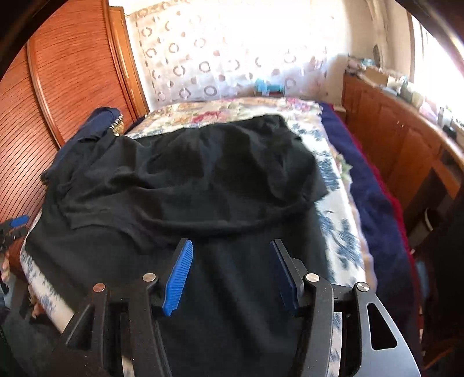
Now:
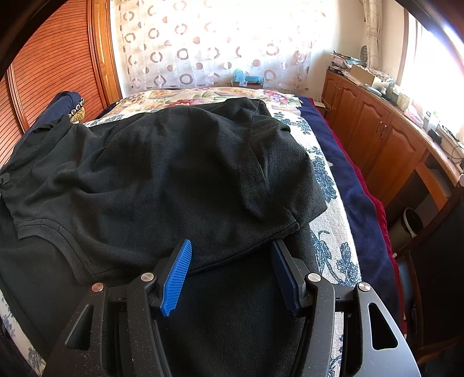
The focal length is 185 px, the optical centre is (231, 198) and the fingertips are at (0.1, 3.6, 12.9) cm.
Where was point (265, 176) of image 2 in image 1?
[283, 172]
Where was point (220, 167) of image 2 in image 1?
[253, 167]
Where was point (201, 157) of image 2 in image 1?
[238, 160]
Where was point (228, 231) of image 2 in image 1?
[260, 210]
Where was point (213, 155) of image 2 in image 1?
[247, 159]
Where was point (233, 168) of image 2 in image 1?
[262, 167]
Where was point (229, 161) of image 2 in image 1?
[259, 163]
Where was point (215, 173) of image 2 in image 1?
[249, 171]
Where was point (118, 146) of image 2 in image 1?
[173, 154]
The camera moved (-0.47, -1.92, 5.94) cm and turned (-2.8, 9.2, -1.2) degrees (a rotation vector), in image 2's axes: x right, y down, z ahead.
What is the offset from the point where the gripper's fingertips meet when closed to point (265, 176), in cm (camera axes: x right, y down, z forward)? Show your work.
Same point in image 1: (283, 172)
Lens distortion: too large to triangulate
Estimated depth ≈ 13.5 cm
Right of the camera = (x - centre x) · depth / focal length = (265 - 231) · 13.5 / 185 = 2.5 cm
Down from the camera = (y - centre y) · depth / focal length = (176 - 198) · 13.5 / 185 = -1.6 cm
From the fingertips = (right, down, depth) - fingertips = (2.5, -1.6, 13.5) - (0.1, 3.6, 12.9) = (2.4, -5.2, 0.6) cm
Would the fingertips close on that exact spot? no
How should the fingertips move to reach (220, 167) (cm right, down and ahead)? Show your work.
Same point in image 1: (253, 167)
Lens distortion: small
Without the rotation = (253, 167) rotated by (2.8, -9.2, 1.2) degrees = (224, 158)
Disparity in y = 158 - 167 = -9 px, too small to triangulate
Estimated depth ≈ 14.7 cm
Right of the camera = (x - centre x) · depth / focal length = (220 - 231) · 14.7 / 185 = -0.9 cm
Down from the camera = (y - centre y) · depth / focal length = (167 - 198) · 14.7 / 185 = -2.5 cm
From the fingertips = (right, down, depth) - fingertips = (-0.9, -2.5, 14.7) - (0.1, 3.6, 12.9) = (-1.0, -6.1, 1.8) cm
Would the fingertips close on that exact spot? no
